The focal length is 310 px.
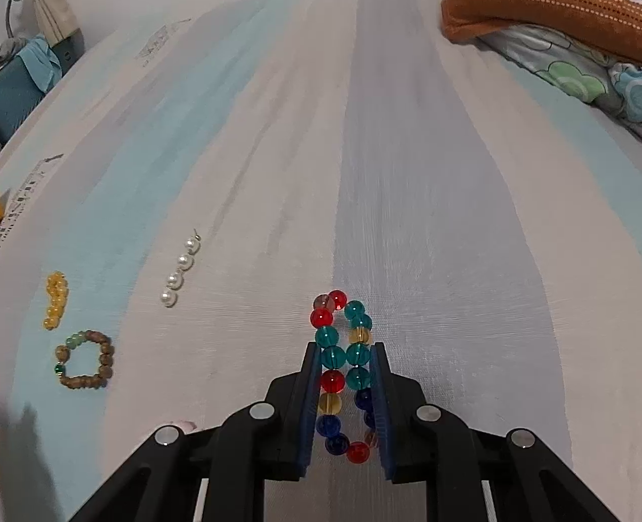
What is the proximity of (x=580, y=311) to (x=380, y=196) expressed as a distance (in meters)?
0.179

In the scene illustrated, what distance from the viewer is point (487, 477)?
0.181 feet

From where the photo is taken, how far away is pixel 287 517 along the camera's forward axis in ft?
0.396

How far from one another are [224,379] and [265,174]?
0.568 feet

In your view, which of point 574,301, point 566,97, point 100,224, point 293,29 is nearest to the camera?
point 574,301

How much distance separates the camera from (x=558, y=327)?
16.2 cm

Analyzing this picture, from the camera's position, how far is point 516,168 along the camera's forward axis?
253 mm

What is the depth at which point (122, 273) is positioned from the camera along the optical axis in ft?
0.700

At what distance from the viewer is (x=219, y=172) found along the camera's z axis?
271 mm

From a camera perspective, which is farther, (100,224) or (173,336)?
(100,224)

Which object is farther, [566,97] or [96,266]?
[566,97]

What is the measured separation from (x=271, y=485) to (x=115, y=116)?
55.6cm

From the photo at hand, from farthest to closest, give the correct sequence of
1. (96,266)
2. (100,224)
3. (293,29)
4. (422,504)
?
1. (293,29)
2. (100,224)
3. (96,266)
4. (422,504)

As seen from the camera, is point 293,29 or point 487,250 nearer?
point 487,250

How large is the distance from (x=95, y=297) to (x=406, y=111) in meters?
0.358

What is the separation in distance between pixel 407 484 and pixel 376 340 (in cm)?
8.5

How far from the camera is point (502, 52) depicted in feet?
1.458

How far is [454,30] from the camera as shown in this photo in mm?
455

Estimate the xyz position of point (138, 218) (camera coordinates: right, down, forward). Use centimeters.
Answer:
(-16.7, -4.0, 24.8)

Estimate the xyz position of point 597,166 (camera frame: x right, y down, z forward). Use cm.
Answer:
(33.9, -12.6, 26.0)

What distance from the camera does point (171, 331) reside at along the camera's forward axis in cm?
18.3

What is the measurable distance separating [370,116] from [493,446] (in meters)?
0.324

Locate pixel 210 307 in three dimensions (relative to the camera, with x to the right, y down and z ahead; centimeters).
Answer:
(-7.2, 2.9, 19.1)
